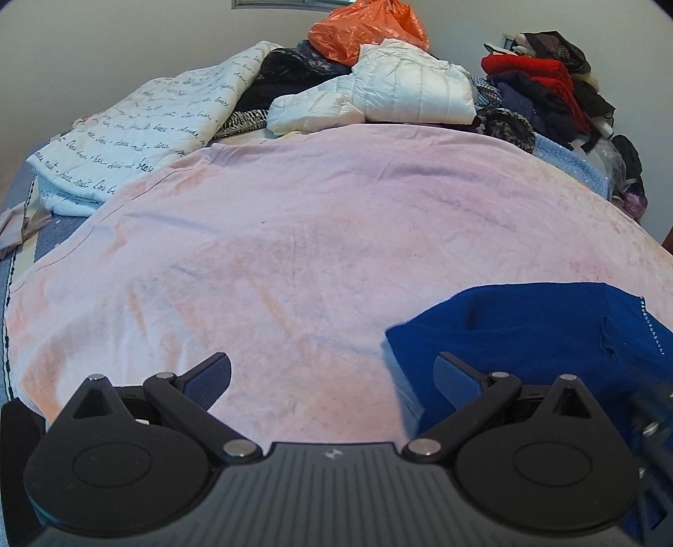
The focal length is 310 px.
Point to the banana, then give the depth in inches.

not in the image

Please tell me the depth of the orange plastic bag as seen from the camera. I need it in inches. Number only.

27.2

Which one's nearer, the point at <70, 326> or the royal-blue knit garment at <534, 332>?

point at <70, 326>

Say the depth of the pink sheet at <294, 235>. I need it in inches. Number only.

11.3

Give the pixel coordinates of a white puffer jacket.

<390, 88>

